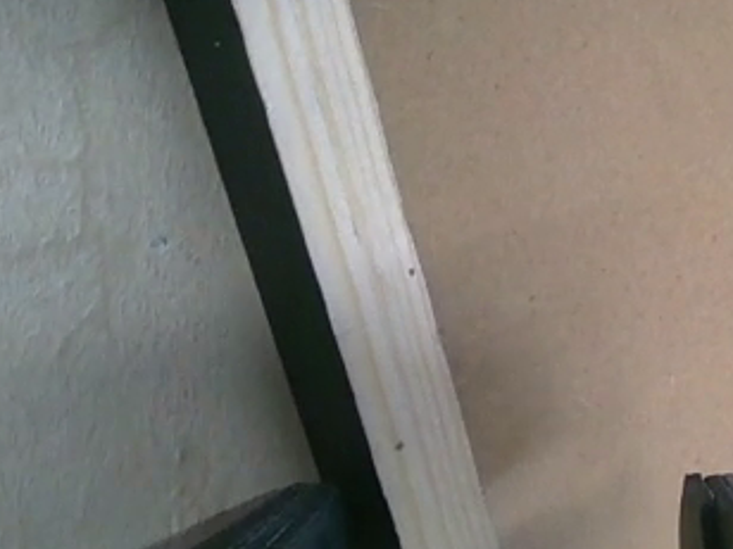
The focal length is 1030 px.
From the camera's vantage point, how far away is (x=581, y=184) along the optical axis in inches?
6.78

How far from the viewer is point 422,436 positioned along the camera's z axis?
5.63 inches

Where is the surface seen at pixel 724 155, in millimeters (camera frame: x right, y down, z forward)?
(69, -23, 189)

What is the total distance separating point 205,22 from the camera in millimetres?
133

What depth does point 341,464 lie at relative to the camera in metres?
0.148

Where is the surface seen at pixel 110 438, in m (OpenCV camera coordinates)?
(-0.032, 0.021, 0.140)

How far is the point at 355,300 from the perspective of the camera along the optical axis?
0.446ft

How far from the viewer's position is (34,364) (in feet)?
0.443

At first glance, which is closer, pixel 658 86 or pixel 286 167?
pixel 286 167

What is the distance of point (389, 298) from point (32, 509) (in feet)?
0.169

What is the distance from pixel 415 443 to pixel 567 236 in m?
0.050

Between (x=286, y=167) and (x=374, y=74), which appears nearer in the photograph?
(x=286, y=167)

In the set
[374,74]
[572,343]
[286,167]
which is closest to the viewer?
[286,167]

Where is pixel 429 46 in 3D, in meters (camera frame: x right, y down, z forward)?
(0.010, -0.034, 0.156)

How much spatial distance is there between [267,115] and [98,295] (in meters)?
0.032

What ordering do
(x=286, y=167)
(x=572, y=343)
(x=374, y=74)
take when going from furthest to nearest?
(x=572, y=343), (x=374, y=74), (x=286, y=167)

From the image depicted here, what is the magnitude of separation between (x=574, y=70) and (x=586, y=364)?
0.051 m

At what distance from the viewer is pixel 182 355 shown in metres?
0.144

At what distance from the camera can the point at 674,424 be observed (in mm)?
188

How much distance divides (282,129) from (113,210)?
0.083 ft

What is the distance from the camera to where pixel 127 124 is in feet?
0.455

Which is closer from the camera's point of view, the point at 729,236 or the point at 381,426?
the point at 381,426
